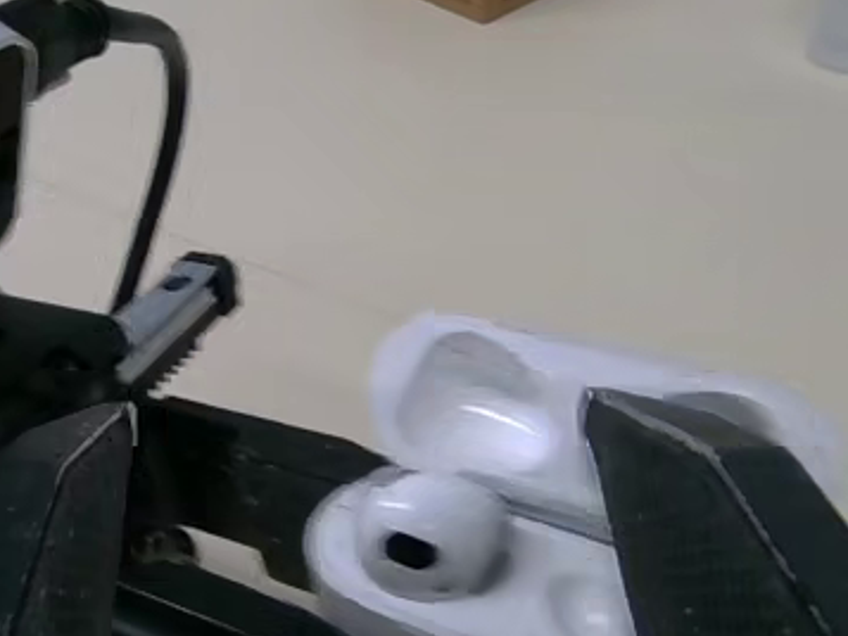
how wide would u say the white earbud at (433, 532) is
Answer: 1.6 centimetres
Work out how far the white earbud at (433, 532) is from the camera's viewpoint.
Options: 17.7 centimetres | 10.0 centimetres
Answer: 10.0 centimetres
